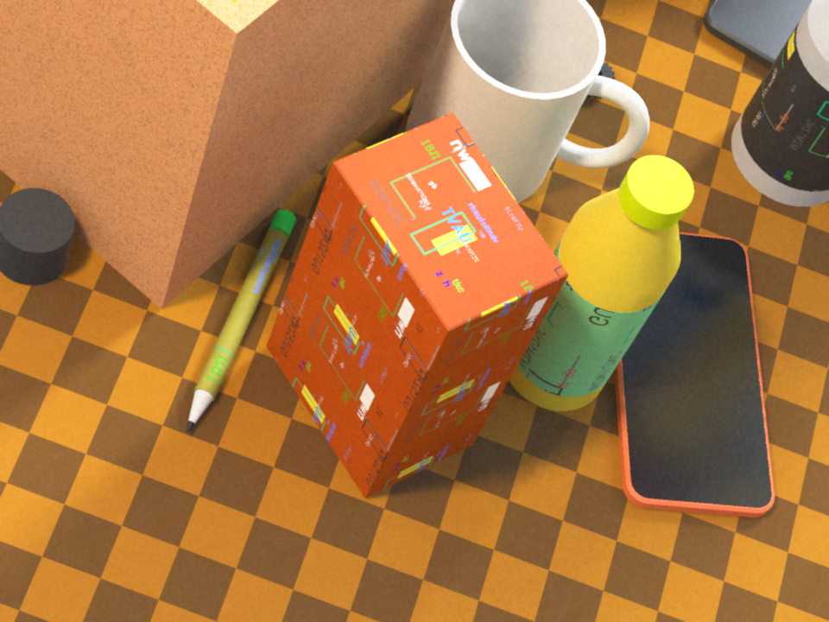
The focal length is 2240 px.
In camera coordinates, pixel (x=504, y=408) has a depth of 108.6 cm.
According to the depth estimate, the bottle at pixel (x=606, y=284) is 99.5 cm from the camera.
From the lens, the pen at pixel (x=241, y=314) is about 106.6 cm away.
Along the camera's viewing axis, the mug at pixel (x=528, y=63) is 115.1 cm out.
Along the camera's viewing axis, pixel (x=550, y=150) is 111.4 cm out.
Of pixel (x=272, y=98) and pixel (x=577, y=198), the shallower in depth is pixel (x=272, y=98).
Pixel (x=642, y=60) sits 121.6 cm from the camera.
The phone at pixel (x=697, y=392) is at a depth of 110.7 cm.
